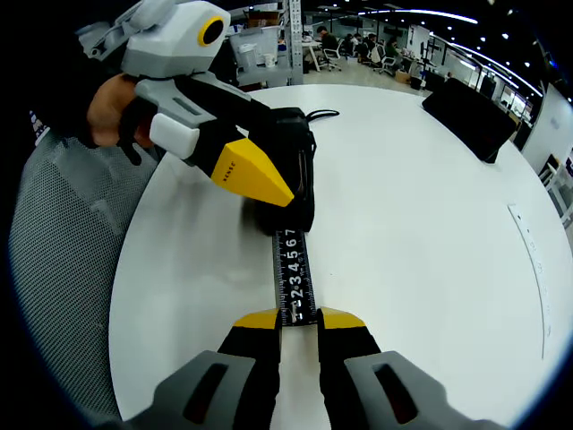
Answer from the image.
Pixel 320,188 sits 18.7 cm from the camera.
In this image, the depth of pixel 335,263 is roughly 14.2 cm.
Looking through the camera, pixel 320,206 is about 17.5 cm away.
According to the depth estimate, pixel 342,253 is 14.7 cm from the camera.
